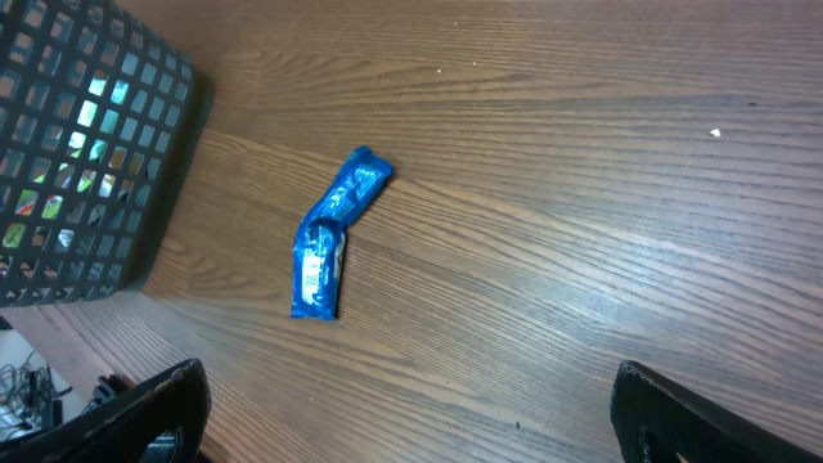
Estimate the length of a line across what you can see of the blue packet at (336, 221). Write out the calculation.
Real size ≈ 19.2 cm
Edges: (298, 316), (366, 147)
Size in pixels = sqrt((366 - 298)^2 + (316 - 147)^2) = 182 px
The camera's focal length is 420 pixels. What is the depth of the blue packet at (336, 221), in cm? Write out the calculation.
Depth = focal length * real size / size in pixels = 420 * 19.2 / 182 = 44.3 cm
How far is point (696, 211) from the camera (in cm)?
30.4
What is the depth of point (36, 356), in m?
2.367
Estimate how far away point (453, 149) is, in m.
0.406
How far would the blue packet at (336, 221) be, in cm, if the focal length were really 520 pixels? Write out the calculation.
Depth = focal length * real size / size in pixels = 520 * 19.2 / 182 = 54.9 cm
